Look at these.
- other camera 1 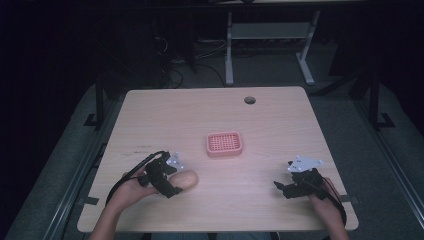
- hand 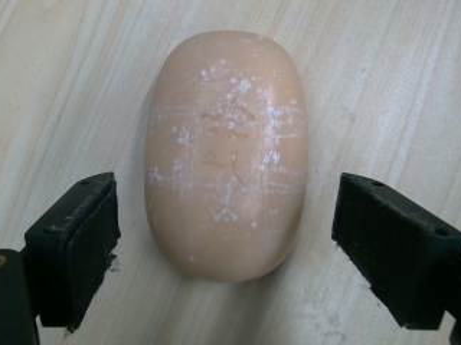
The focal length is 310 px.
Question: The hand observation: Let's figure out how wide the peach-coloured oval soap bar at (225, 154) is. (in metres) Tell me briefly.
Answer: To grasp the peach-coloured oval soap bar at (225, 154), the gripper must open about 0.056 meters.

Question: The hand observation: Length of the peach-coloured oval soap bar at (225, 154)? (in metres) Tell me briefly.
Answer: The longest visible dimension of the peach-coloured oval soap bar at (225, 154) is 0.088 meters.

